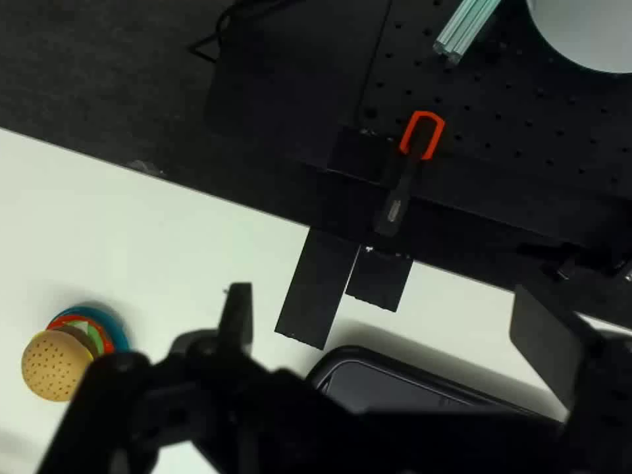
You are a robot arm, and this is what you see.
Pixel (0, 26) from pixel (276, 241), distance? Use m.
1.522 meters
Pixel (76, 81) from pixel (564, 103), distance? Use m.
1.436 meters
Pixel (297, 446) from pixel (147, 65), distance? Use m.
1.521 meters
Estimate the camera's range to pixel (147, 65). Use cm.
141.0 centimeters
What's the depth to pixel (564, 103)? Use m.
0.419 meters
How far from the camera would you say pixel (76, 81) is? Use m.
1.439 meters
